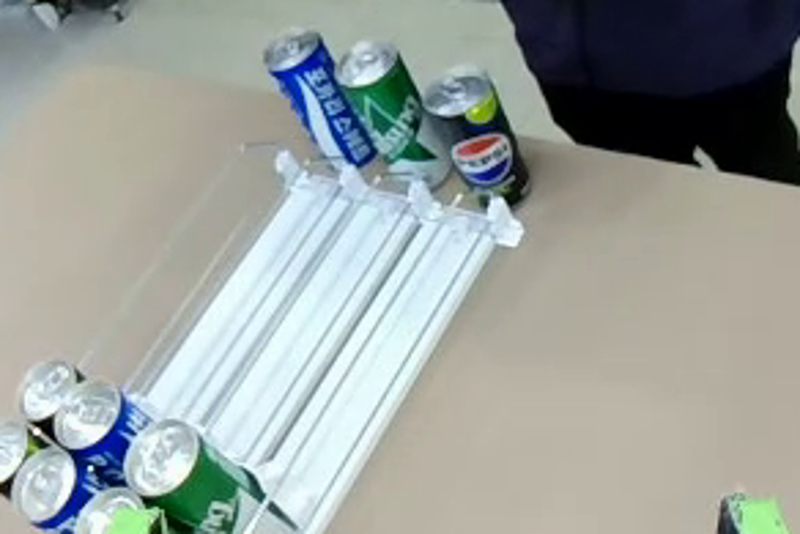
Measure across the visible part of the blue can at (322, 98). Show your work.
True span ≈ 13.4 cm
Edges: (282, 34), (363, 164)
Span in pixels = sqrt((363 - 282)^2 + (164 - 34)^2) = 153 px
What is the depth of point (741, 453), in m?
0.592
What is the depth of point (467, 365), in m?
0.703
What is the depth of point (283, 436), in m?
0.709
